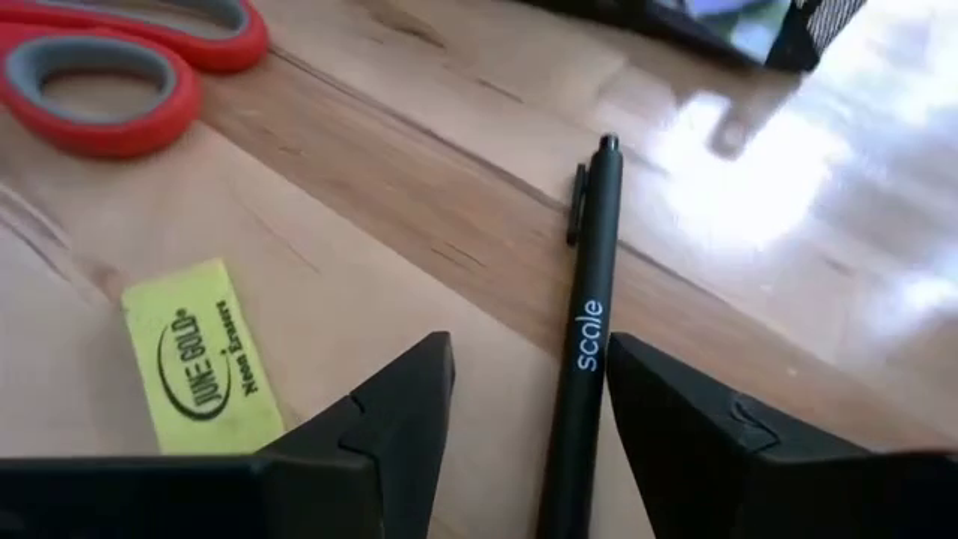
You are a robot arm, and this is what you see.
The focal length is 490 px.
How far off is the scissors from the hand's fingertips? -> 15.2 cm
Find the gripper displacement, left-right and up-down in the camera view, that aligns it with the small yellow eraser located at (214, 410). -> Left 6.4 cm, down 0.3 cm
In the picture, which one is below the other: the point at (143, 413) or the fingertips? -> The point at (143, 413)
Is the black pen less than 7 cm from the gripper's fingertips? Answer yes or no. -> Yes
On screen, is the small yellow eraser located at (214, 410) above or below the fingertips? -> Below
